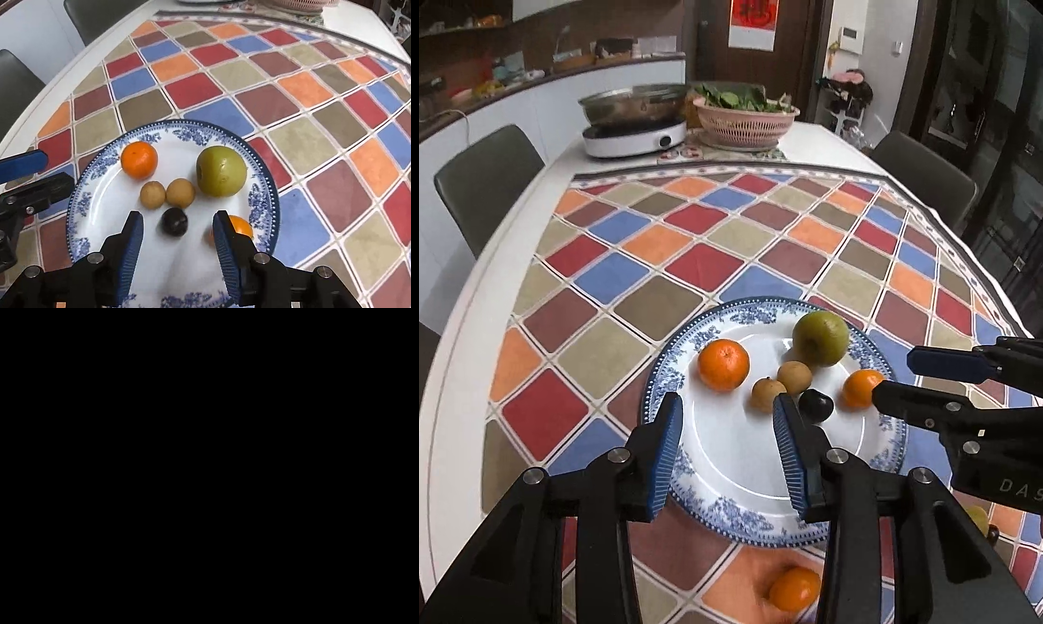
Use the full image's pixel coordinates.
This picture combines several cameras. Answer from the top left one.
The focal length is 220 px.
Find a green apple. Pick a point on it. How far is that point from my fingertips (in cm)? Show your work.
Where the fingertips would meet: at (179, 218), depth ≈ 12.9 cm
Green apple: at (221, 171), depth ≈ 18.0 cm
Ahead = object depth − fingertip depth = 18.0 − 12.9 = 5.1 cm
Right of the fingertips ≈ 3.5 cm
Down from the fingertips ≈ -2.5 cm
Total distance = √(ahead² + right² + down²) = √(5.1² + 3.5² + (-2.5)²) = 6.7 cm
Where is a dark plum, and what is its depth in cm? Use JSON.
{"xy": [173, 221], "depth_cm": 18.4}
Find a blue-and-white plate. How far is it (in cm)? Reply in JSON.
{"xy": [89, 198], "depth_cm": 23.0}
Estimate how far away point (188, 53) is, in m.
0.368
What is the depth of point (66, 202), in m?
0.244
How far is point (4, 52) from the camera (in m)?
0.544
